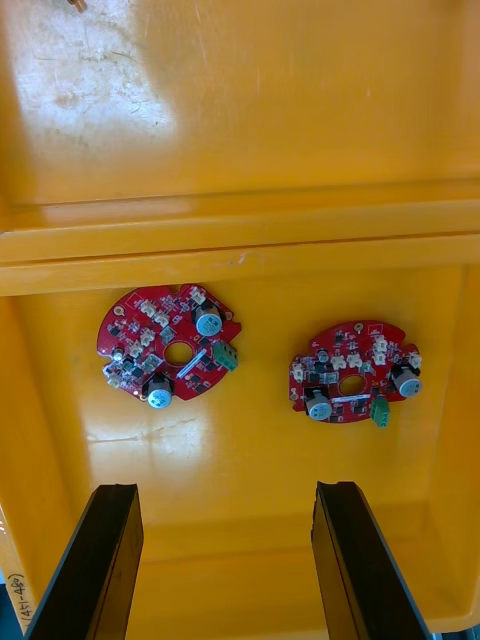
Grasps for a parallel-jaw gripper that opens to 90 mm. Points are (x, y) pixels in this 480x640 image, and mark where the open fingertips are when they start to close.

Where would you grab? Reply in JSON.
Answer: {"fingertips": [[298, 336], [420, 348]]}

